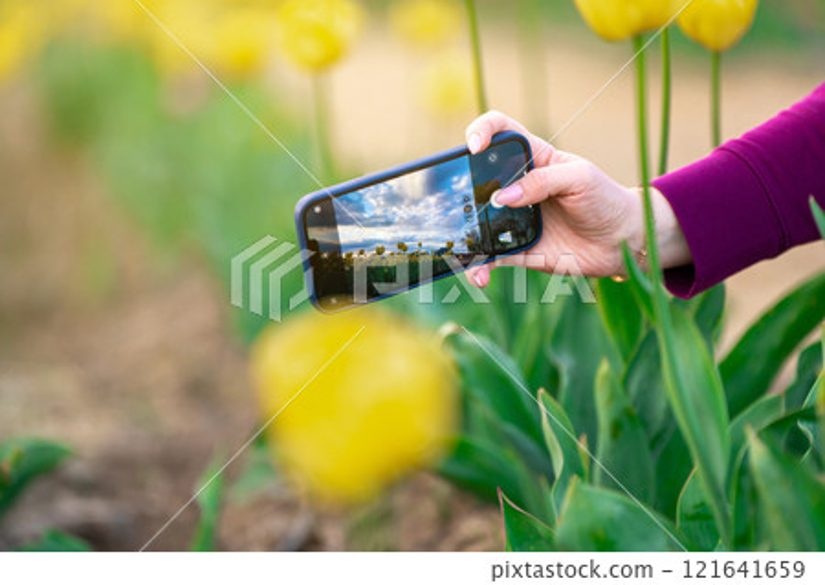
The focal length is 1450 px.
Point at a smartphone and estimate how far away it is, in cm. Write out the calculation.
Location: (413, 224)
Endpoints: (305, 264), (530, 167)
Span in pixels = √((530 − 305)² + (264 − 167)²) = 245 px
Physical span ≈ 15.0 cm
Depth = focal length × physical span ÷ span in pixels = 1450 × 15.0 ÷ 245 = 88.8 cm
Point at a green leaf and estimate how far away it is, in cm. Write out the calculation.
Location: (699, 408)
Endpoints: (675, 307), (728, 541)
Span in pixels = √((728 − 675)² + (541 − 307)²) = 240 px
Physical span ≈ 13.2 cm
Depth = focal length × physical span ÷ span in pixels = 1450 × 13.2 ÷ 240 = 79.8 cm
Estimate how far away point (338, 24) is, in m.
1.145
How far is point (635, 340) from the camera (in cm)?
94.0
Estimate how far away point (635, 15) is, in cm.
81.2
